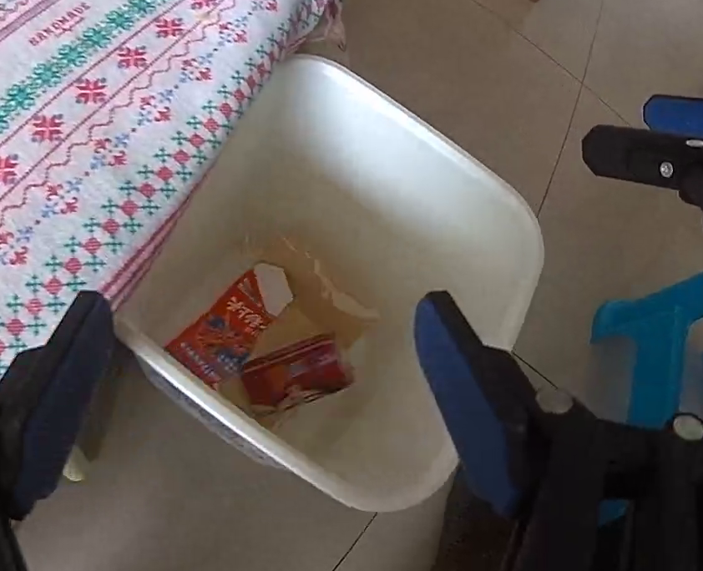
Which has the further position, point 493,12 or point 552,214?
point 493,12

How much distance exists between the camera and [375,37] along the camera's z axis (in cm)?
73.0

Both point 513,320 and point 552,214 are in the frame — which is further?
point 552,214

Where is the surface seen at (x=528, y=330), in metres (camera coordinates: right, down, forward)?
(0.229, 0.065, 0.639)

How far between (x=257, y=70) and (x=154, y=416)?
1.144 ft

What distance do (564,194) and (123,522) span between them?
726 millimetres

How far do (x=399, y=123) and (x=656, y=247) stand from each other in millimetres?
697

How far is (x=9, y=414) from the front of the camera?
0.07m

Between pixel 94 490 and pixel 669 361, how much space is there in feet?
1.99

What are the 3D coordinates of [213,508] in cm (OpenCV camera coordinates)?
(-11.9, 21.8, 44.5)

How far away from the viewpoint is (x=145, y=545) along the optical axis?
410mm

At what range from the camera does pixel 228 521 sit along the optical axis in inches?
17.54

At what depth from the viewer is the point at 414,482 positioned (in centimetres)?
25.0

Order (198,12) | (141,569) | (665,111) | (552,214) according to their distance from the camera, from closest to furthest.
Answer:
(665,111), (198,12), (141,569), (552,214)

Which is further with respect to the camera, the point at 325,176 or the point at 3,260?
the point at 325,176

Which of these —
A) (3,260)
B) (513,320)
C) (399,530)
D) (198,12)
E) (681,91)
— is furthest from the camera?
(681,91)

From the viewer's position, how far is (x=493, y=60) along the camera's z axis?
81.7cm

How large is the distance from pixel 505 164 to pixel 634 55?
2.253 feet

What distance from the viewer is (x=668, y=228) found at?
2.728ft

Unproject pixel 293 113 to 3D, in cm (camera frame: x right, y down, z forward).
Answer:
(-4.0, -12.1, 34.6)

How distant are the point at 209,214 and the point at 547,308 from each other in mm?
480

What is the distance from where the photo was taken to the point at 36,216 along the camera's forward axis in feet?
0.58

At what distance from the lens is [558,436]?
77 mm
